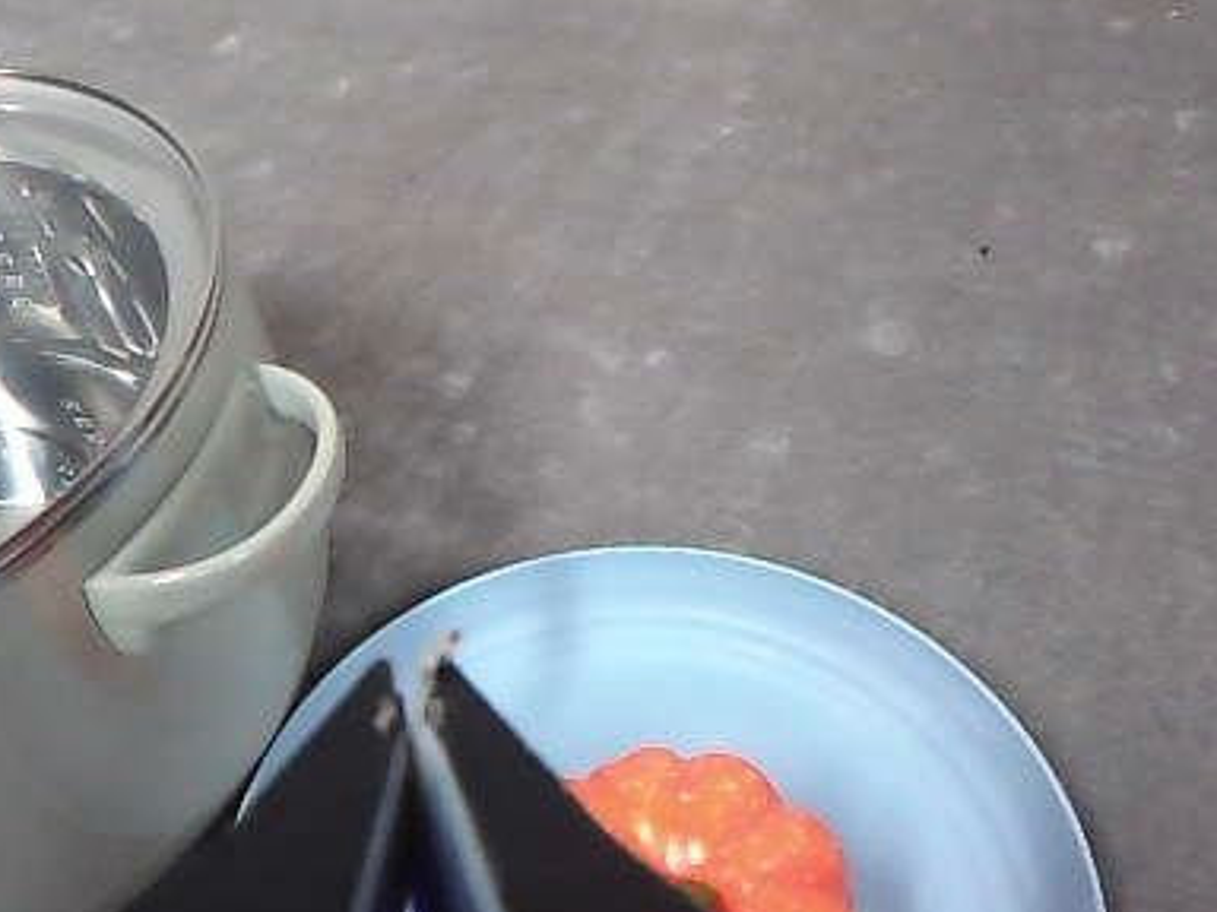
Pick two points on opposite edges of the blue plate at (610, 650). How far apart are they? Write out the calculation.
Real size: about 18.1 cm
Edge pixels: (365, 643), (1086, 842)
Size in the image = sqrt((1086 - 365)^2 + (842 - 643)^2) = 748 px
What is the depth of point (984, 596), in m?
0.398
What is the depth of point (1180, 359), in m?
0.448
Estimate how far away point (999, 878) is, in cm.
33.6
